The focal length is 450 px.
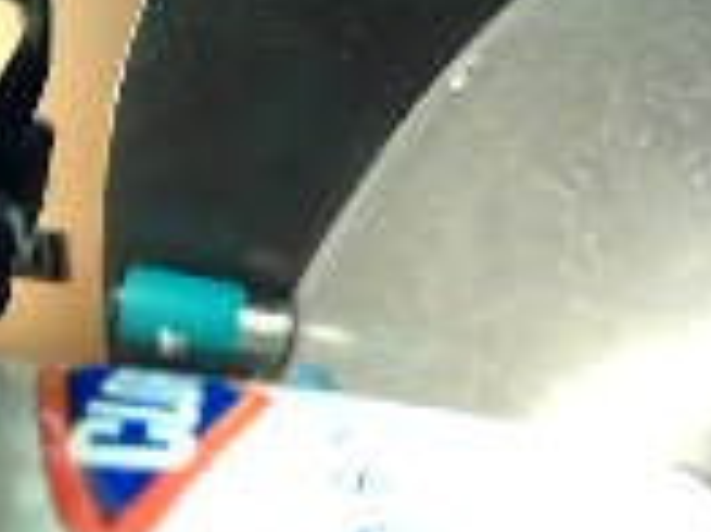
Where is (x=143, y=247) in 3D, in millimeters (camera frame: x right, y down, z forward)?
(-199, -30, 401)

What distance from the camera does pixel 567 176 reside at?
156 mm

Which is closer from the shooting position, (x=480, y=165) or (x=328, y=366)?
(x=480, y=165)

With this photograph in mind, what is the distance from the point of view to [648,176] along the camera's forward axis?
4.76 inches

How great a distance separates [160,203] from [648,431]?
0.383m

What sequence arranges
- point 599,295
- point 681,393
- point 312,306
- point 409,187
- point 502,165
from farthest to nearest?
point 312,306
point 409,187
point 502,165
point 599,295
point 681,393

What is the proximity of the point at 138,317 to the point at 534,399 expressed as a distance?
0.353 meters

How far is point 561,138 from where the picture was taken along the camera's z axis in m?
0.165

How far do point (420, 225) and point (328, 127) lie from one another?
12.4 centimetres

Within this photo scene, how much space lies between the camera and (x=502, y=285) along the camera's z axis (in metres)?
0.171

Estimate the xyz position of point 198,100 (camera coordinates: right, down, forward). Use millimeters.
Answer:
(-114, -124, 305)

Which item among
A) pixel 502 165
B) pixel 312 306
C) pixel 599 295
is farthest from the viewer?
pixel 312 306

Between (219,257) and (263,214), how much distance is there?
0.068 meters

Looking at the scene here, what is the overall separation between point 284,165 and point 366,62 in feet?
0.339

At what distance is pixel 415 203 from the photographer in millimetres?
266

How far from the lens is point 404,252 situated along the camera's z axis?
26.1 cm

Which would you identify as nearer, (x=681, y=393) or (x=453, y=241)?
(x=681, y=393)

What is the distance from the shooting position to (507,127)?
7.95 inches

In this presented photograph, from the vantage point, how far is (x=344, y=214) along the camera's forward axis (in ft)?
1.264

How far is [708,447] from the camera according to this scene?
0.076 m

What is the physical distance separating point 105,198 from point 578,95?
35.8 centimetres

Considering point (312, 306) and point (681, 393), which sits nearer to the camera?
point (681, 393)

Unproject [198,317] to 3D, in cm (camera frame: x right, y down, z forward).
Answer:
(-14.6, 4.0, 40.3)
